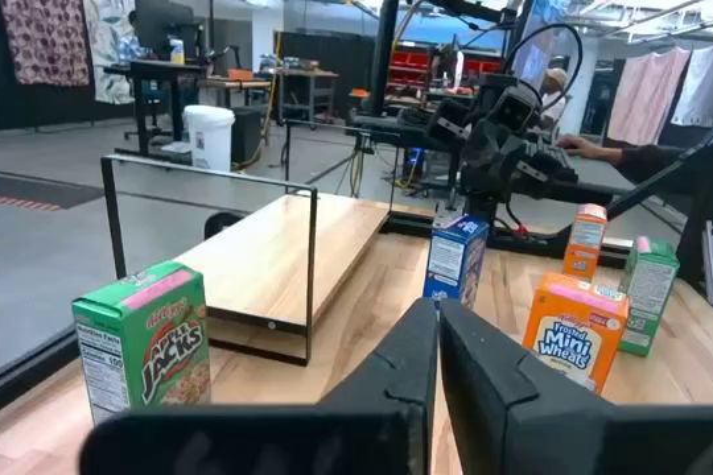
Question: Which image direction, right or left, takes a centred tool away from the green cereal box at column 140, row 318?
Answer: right

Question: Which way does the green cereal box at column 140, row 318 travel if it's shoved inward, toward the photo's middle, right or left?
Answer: right

